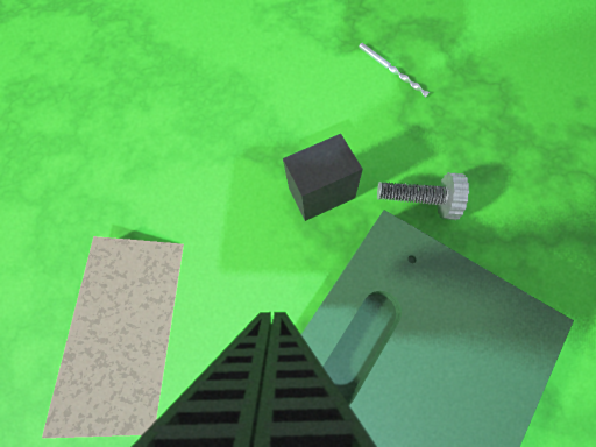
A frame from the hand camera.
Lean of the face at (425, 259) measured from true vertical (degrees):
90
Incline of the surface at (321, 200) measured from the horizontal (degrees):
90
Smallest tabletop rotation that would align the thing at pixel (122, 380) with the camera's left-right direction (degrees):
88
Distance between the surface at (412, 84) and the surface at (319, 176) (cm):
13
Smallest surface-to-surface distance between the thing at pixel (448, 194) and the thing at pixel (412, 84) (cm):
7
